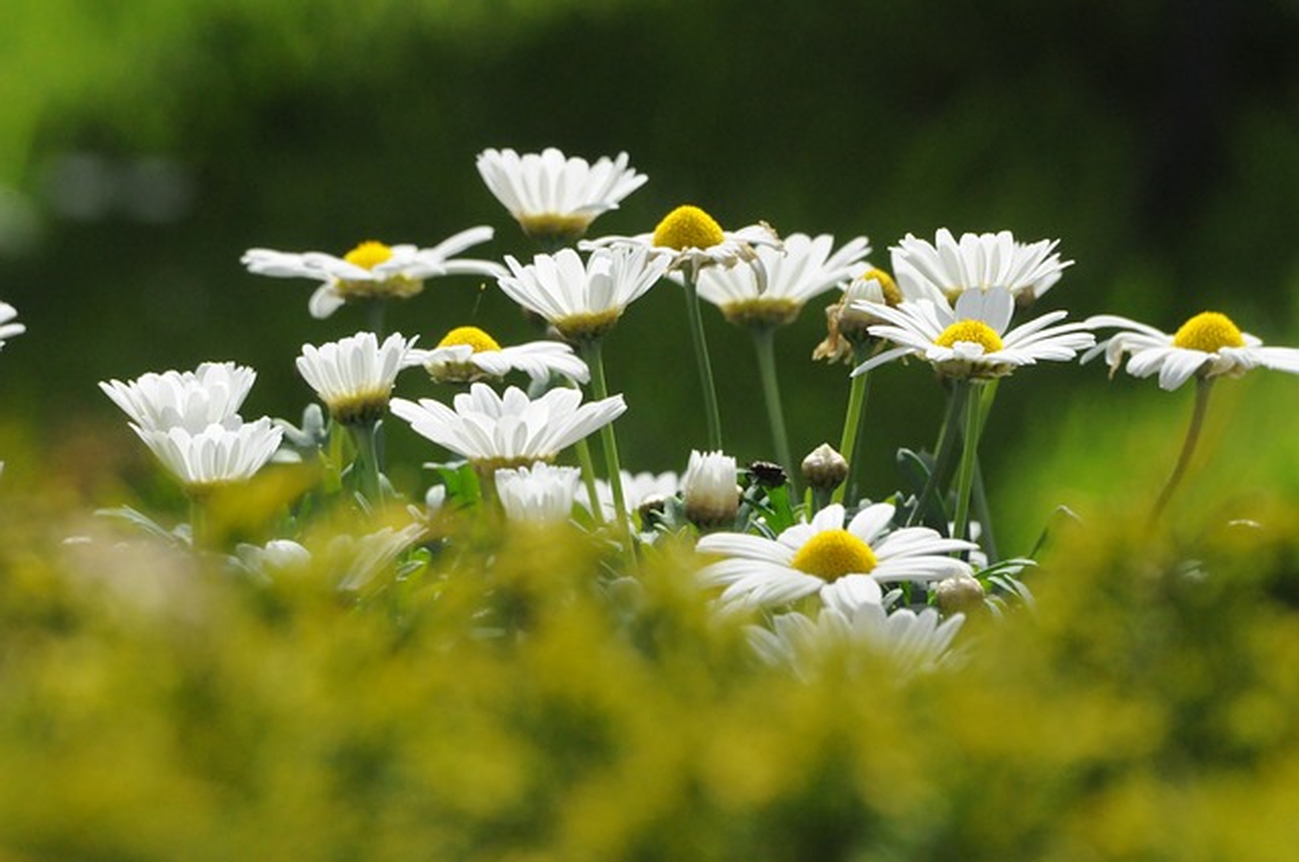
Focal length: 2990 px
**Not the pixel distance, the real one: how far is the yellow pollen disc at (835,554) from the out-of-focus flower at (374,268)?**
14.8 centimeters

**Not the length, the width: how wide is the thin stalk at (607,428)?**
0.2 centimeters

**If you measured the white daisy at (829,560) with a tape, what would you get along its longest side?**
4.0 centimeters

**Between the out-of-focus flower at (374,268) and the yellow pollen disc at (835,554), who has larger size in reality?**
the out-of-focus flower

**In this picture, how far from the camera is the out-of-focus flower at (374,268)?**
55.2 centimeters

